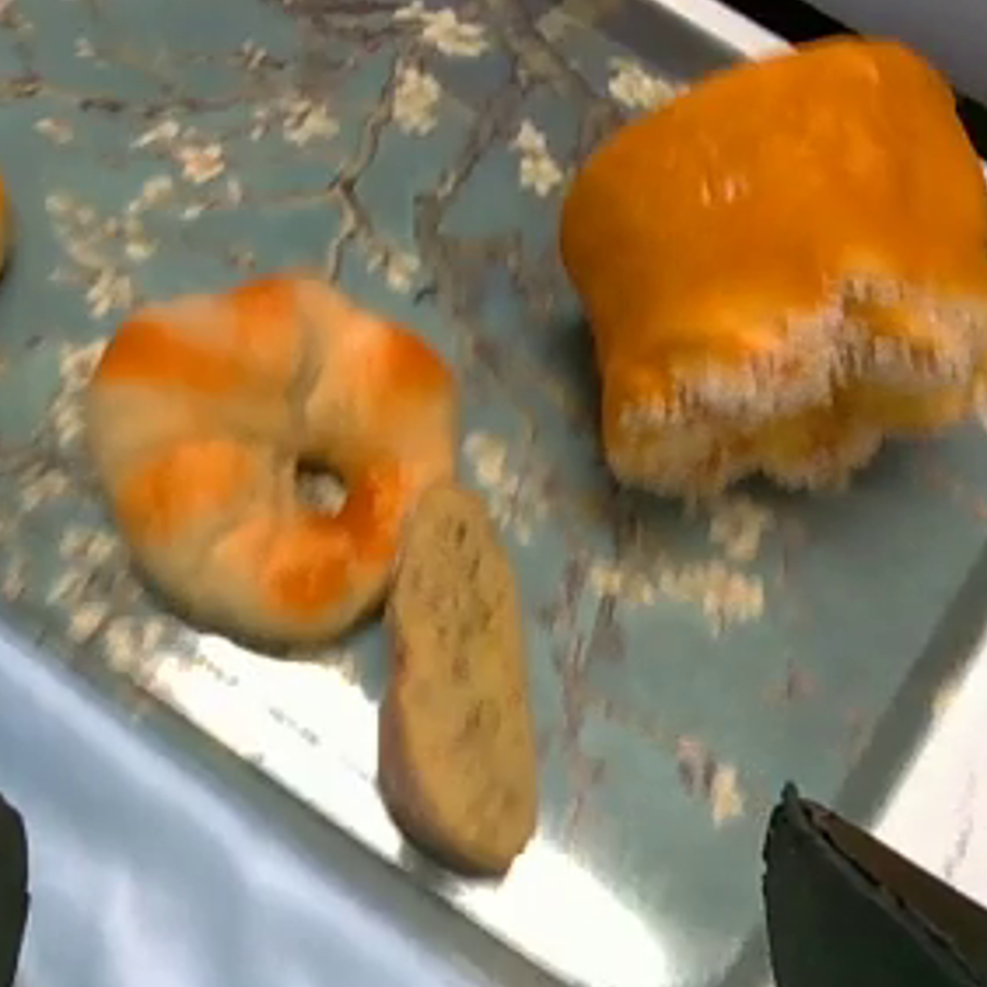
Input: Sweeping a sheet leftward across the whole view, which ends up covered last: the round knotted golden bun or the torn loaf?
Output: The round knotted golden bun
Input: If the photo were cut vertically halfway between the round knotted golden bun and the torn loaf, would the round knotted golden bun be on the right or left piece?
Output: Left
